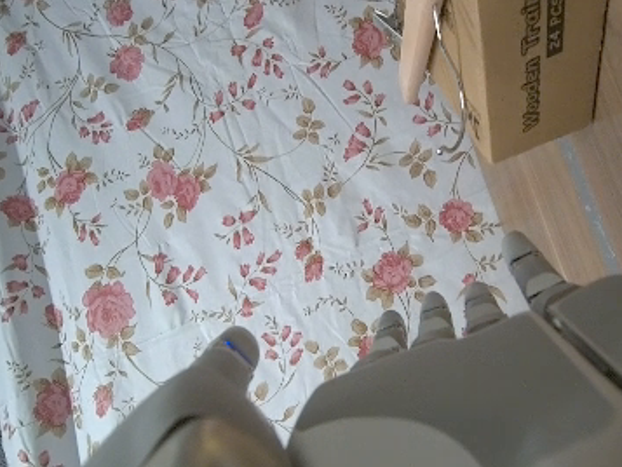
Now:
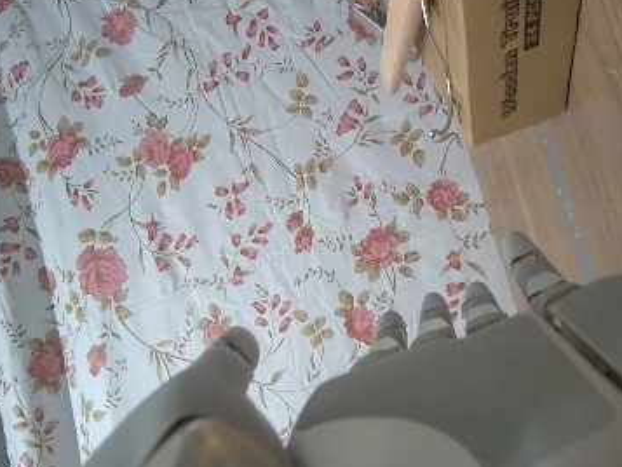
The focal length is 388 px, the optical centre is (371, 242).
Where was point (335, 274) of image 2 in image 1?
[347, 302]
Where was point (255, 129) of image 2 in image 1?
[262, 157]
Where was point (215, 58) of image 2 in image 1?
[220, 88]
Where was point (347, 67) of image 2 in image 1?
[353, 91]
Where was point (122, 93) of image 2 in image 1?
[129, 127]
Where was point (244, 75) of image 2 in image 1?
[250, 104]
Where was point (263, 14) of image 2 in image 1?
[268, 43]
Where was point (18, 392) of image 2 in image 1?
[23, 436]
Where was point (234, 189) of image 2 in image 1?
[241, 218]
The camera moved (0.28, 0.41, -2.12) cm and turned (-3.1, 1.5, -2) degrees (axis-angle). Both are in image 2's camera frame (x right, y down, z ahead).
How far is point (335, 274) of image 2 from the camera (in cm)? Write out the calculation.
Same point in image 1: (347, 302)
Lens distortion: small
Corrected for the turn = (347, 302) rotated by (3.1, -1.5, 2) degrees = (335, 280)
Shift in y = 280 - 274 = 6 px, too small to triangulate
Depth by eye ≈ 59.1 cm
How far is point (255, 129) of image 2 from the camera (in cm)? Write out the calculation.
Same point in image 1: (262, 157)
Lens distortion: small, but non-square pixels can throw off triangulation
Depth by eye ≈ 61.9 cm
